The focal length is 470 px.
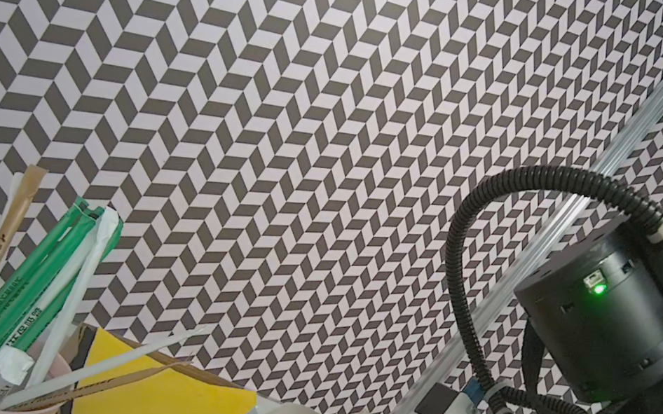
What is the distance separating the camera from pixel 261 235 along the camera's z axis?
0.72m

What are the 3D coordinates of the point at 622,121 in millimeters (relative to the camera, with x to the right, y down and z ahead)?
(580, -160, 893)

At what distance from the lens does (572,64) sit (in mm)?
812

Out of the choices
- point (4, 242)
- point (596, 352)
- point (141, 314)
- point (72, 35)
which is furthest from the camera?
point (141, 314)

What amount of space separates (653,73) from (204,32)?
80.3 cm

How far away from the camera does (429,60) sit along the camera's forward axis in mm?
724

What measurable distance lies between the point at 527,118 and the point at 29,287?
74.0cm

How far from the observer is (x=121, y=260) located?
2.175ft

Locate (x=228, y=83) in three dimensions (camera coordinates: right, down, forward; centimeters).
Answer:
(-11.6, -13.1, 64.9)

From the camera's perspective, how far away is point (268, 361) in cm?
78.0

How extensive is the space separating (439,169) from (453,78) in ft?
0.43

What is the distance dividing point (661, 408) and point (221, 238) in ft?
1.99

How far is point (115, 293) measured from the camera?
0.67 metres

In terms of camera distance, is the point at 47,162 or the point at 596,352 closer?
the point at 596,352

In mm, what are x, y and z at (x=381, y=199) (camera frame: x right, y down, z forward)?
(90, -5, 770)

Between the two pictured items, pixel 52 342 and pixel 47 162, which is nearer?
pixel 52 342

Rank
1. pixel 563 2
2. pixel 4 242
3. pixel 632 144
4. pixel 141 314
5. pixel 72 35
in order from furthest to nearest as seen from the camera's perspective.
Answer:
1. pixel 632 144
2. pixel 563 2
3. pixel 141 314
4. pixel 72 35
5. pixel 4 242

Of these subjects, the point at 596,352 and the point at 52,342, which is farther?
the point at 52,342

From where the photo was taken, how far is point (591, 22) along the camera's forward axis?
0.80m

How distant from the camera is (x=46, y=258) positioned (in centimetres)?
40.2

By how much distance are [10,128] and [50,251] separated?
25.1 cm

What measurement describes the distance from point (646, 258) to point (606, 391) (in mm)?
55

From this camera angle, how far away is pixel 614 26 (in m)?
0.81
